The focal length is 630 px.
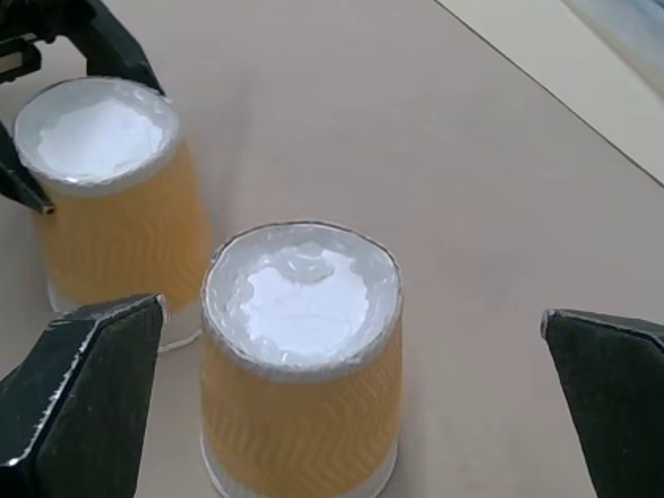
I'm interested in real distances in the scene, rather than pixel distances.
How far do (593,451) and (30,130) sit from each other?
0.620 ft

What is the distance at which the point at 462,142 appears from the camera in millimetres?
347

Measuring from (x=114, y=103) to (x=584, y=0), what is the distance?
0.349 metres

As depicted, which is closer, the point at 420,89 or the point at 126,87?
the point at 126,87

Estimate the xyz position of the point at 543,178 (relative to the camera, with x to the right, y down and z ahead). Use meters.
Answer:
(0.110, -0.036, 0.331)

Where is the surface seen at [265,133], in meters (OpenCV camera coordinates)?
(-0.036, -0.062, 0.340)

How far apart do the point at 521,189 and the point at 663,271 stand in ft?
0.252

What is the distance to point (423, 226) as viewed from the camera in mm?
302

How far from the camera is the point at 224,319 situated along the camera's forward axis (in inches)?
6.59

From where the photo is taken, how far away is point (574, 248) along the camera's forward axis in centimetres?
29.9

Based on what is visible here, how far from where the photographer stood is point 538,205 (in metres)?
0.317

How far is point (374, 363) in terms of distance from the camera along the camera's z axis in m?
0.171

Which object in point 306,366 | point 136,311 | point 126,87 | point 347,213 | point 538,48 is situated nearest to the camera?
point 136,311

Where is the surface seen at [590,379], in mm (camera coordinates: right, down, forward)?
(37, 19, 89)

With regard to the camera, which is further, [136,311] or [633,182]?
[633,182]

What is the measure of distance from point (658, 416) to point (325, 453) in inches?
4.80

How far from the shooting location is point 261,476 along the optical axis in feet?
0.614

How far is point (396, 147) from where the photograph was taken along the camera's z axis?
1.117 ft

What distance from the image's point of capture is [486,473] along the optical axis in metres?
0.222

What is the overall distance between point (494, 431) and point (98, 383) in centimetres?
19.3

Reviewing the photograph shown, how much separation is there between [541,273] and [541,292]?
11 millimetres

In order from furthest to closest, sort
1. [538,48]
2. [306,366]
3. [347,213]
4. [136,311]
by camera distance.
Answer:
[538,48]
[347,213]
[306,366]
[136,311]

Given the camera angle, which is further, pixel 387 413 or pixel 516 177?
pixel 516 177
